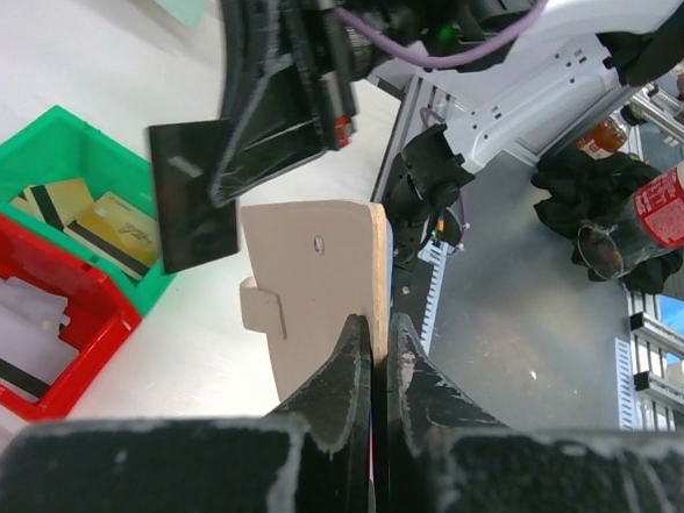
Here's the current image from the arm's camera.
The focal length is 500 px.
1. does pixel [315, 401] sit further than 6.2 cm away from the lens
yes
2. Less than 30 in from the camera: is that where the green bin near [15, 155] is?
yes
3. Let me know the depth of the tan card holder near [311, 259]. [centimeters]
18.0 cm
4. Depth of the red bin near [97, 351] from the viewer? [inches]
17.7 in
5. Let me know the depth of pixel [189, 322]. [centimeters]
53.6 cm
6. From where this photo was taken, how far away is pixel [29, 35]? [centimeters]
61.8 cm
